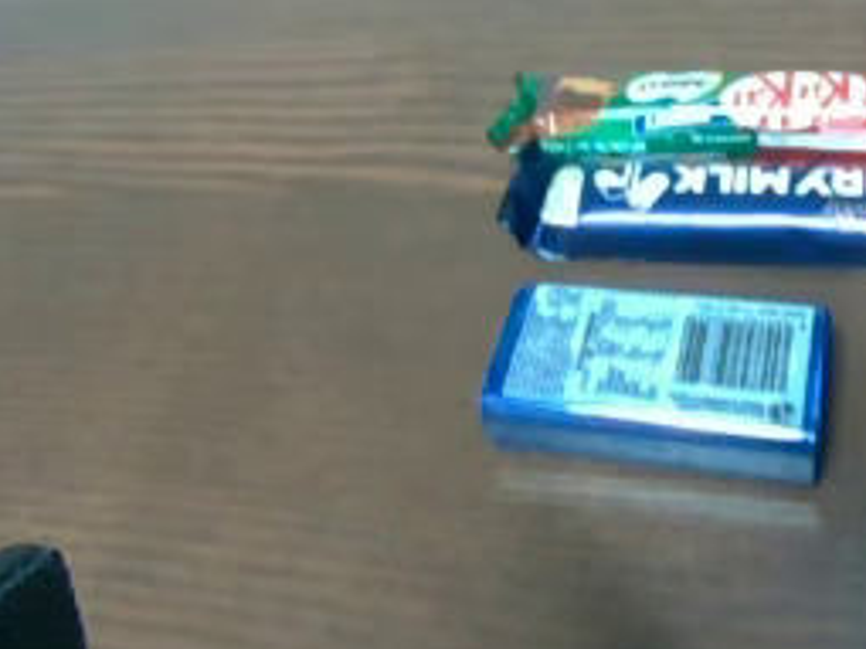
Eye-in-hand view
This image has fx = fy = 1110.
The overall length of the barcode packet works out to 8 cm.
In the real scene, the KitKat bar seen at 755,117 and the barcode packet seen at 674,378 are separated by 9 cm, point to point.
The camera sees the KitKat bar seen at 755,117 at a depth of 31 cm.
The barcode packet has a width of 4 cm.
The camera sees the barcode packet at a depth of 25 cm.
